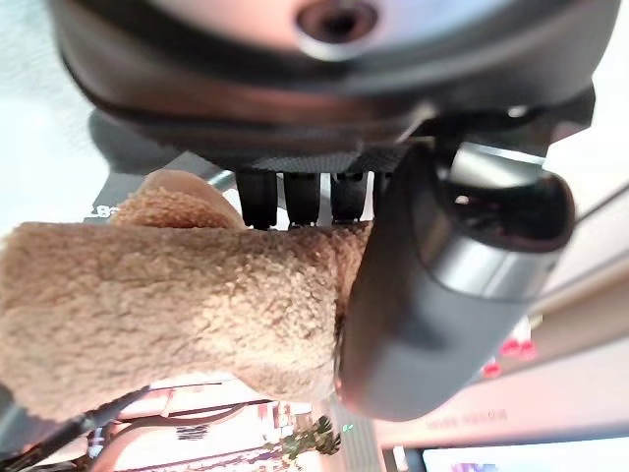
the surface at [130, 318] camera range: 79 mm
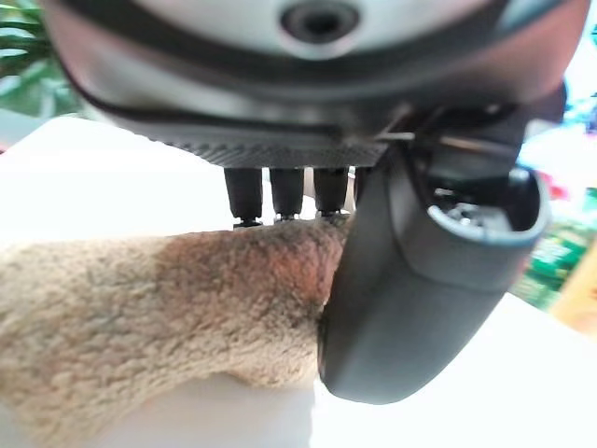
the surface at [335, 287] camera range: 90 mm
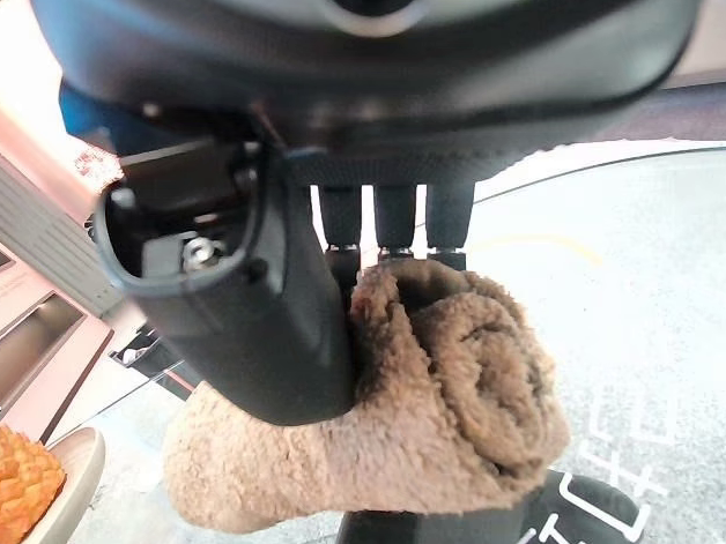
the surface at [258, 512] camera range: 131 mm
